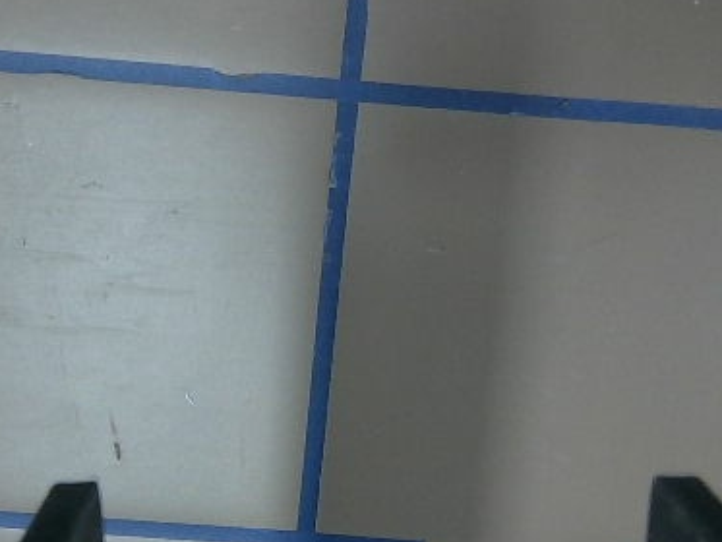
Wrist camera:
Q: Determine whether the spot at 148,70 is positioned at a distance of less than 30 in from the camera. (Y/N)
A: Y
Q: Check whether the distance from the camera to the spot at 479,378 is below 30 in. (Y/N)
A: Y
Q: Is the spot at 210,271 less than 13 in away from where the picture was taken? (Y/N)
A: N
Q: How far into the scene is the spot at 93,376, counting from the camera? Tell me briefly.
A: Looks like 18.0 in.
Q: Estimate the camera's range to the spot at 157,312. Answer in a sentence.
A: It's roughly 17.7 in from the lens.
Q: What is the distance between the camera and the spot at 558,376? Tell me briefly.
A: Around 18.5 in.
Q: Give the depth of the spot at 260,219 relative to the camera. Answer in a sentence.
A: The spot at 260,219 sits about 17.4 in away.
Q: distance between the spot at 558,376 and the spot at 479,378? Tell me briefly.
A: Best guess: 1.6 in.
